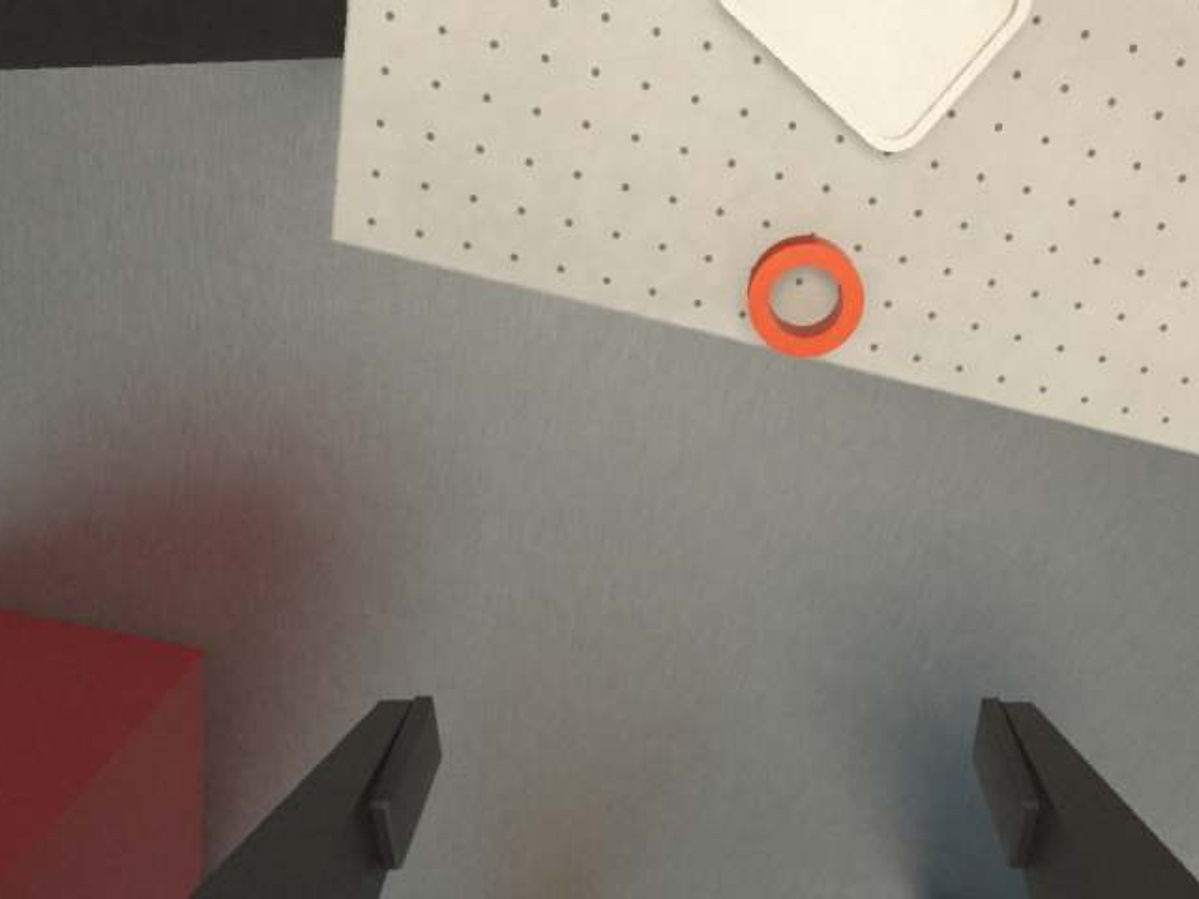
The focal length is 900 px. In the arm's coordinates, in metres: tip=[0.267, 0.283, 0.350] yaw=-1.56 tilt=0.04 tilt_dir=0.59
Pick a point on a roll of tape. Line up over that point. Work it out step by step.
Roll of tape: at (827, 326)
Where the gripper would land: (728, 257)
Gap right in the image ~ 0.044 m
Gap up in the image ~ -0.027 m
Image right, in the arm's axes = (cos(yaw), sin(yaw)) = (cos(-1.56), sin(-1.56)) = (0.011, -1.000)
Image up, in the arm's axes = (-sin(yaw), cos(yaw)) = (1.000, 0.011)
Move = gap right * image right + gap up * image up = 0.044 * (0.011, -1.000) + (-0.027) * (1.000, 0.011) = (-0.027, -0.044) m
Goal = tip + move = (0.267, 0.283) + (-0.027, -0.044) = (0.240, 0.239) m
Length of the move = sqrt((-0.027)**2 + (-0.044)**2) = 0.052 m
Lined up to begin with (within 0.02 m)? 0.052 >= 0.02, so no
